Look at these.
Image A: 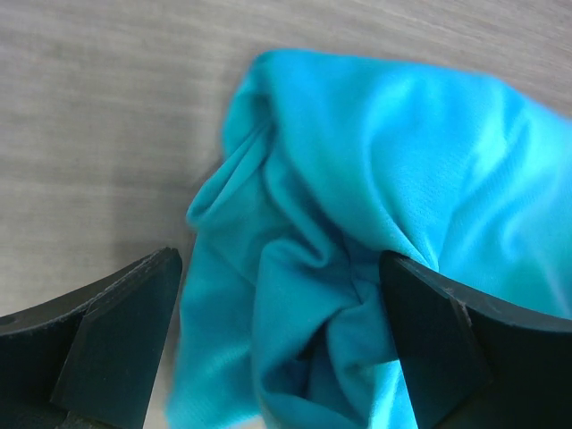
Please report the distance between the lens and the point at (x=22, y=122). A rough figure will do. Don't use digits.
Thirteen centimetres.
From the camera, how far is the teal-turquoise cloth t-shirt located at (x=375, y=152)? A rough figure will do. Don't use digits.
Fourteen centimetres.
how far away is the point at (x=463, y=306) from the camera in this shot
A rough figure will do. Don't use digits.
Nine centimetres.
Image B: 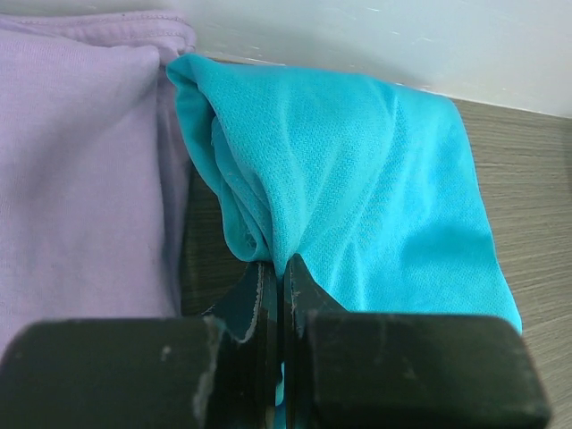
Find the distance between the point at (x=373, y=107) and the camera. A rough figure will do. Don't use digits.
Seventeen centimetres.
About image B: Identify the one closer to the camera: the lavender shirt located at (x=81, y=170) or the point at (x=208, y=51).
The lavender shirt located at (x=81, y=170).
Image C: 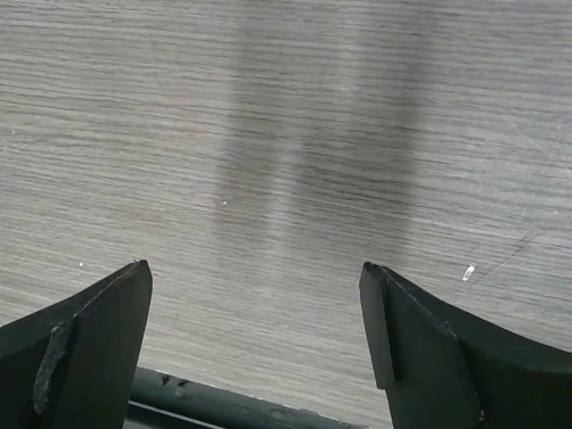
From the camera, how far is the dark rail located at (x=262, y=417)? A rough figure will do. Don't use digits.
Twenty-six centimetres.
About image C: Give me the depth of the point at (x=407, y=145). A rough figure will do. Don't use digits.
Eighteen centimetres.
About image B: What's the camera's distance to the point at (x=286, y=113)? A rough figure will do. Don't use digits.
Fourteen centimetres.
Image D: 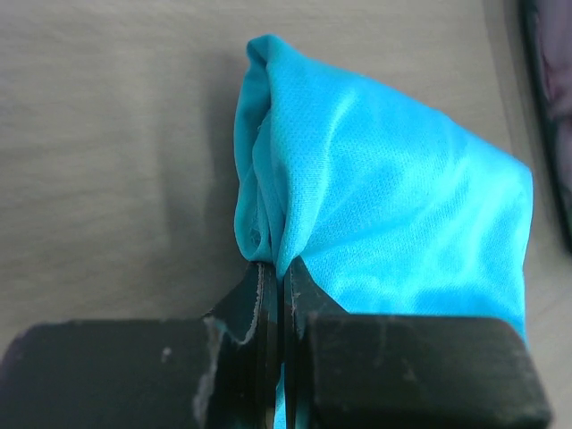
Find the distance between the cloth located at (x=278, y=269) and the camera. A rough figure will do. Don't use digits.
Eleven centimetres.
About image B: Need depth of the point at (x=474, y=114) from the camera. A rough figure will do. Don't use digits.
Thirty centimetres.
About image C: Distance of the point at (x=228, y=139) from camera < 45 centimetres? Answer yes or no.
Yes.
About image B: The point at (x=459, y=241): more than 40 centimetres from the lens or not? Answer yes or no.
No.
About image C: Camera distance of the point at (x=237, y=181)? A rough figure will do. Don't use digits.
Twenty centimetres.
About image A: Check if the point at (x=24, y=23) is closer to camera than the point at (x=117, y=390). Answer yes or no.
No.
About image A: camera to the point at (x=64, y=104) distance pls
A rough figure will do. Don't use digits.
Thirteen centimetres.
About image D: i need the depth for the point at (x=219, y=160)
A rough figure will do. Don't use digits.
Seventeen centimetres.
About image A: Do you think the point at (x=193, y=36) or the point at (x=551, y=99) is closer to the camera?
The point at (x=193, y=36).
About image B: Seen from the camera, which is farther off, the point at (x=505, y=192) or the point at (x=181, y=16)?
The point at (x=505, y=192).
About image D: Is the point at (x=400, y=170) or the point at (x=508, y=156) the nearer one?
The point at (x=400, y=170).
